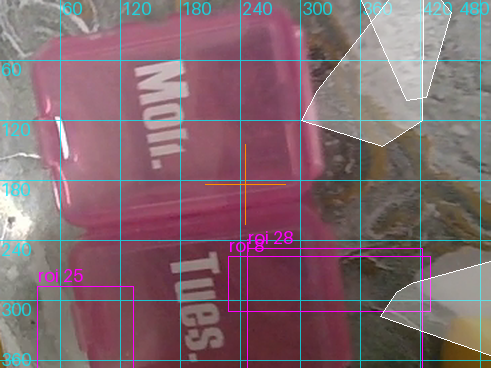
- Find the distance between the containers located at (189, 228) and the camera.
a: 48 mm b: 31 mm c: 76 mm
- c
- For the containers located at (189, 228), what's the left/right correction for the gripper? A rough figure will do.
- 5 mm left
